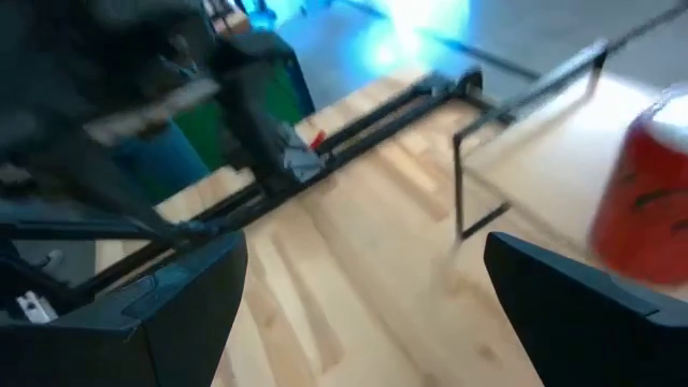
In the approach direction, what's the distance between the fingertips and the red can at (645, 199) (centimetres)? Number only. 8.0
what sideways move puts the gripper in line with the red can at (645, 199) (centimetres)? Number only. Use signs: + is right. 15.4
